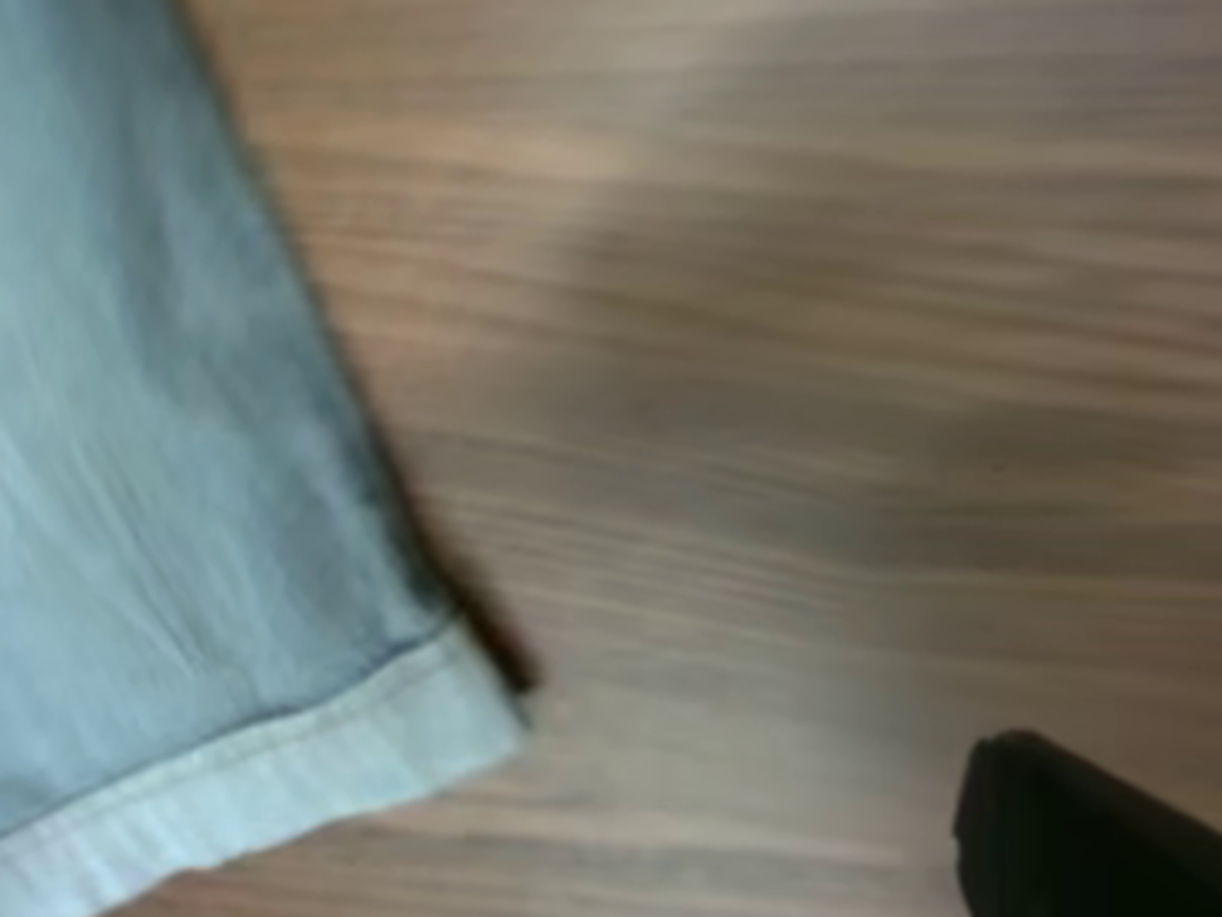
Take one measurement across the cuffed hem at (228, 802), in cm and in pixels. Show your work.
True size ≈ 3.3 cm
Edge pixels: (204, 748), (250, 850)
Size in the image = √((250 − 204)² + (850 − 748)²) = 112 px
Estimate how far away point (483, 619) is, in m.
0.272
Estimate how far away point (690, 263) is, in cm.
23.5
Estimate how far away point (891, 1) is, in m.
0.211
